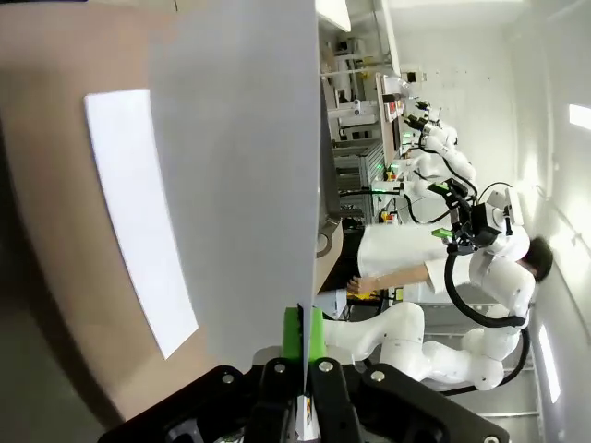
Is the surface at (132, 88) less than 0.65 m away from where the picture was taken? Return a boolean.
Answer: True
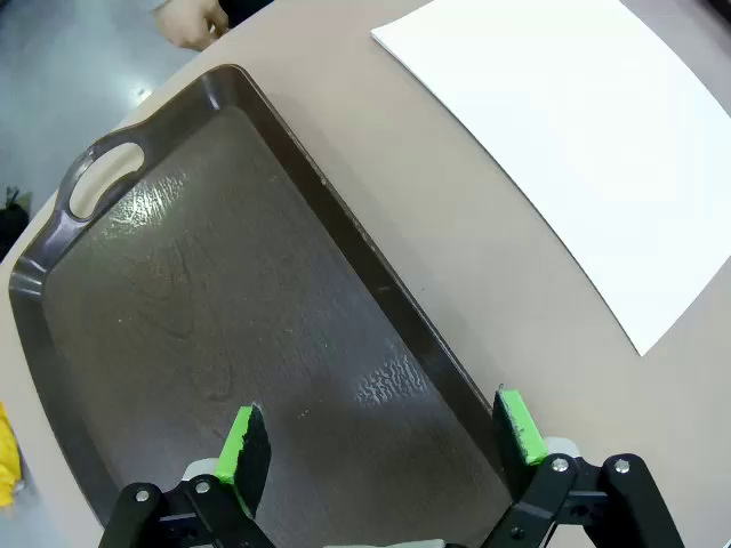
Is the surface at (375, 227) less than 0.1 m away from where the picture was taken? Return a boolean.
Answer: False
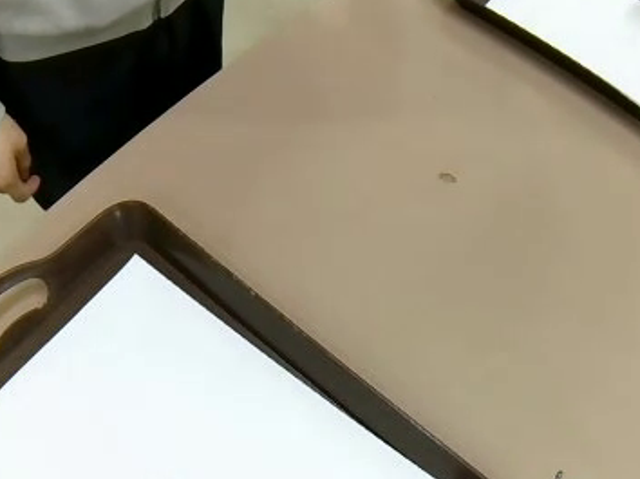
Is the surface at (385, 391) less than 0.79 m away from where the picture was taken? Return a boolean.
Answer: True
